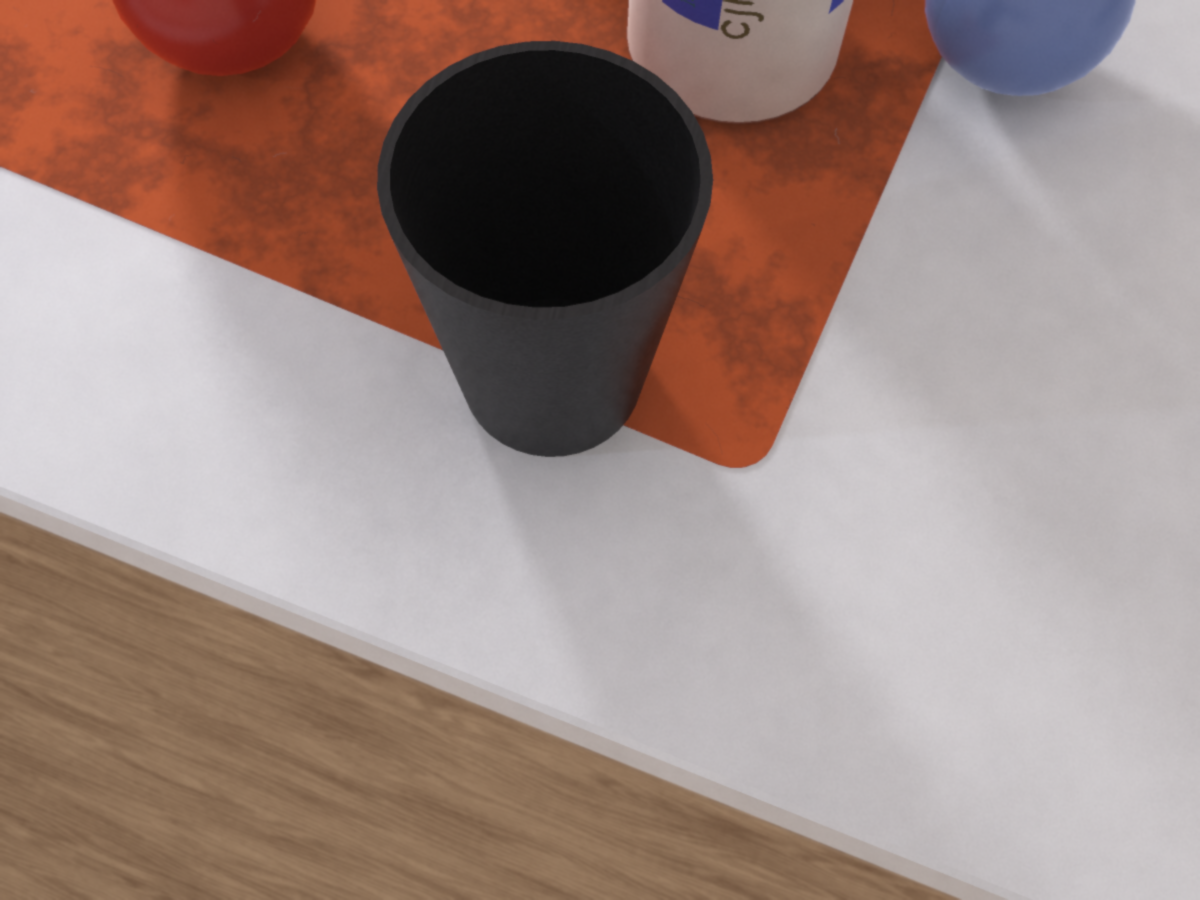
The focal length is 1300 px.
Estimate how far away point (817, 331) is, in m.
0.414
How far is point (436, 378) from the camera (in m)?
0.406
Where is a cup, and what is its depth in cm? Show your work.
Pixel: (546, 226)
Edges: (485, 50), (641, 390)
Size in the image = √((641 - 485)² + (390 - 50)²) = 374 px
Real size ≈ 10.2 cm
Depth = focal length · real size / size in the image = 1300 · 10.2 / 374 = 35.5 cm
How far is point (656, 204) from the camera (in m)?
0.349
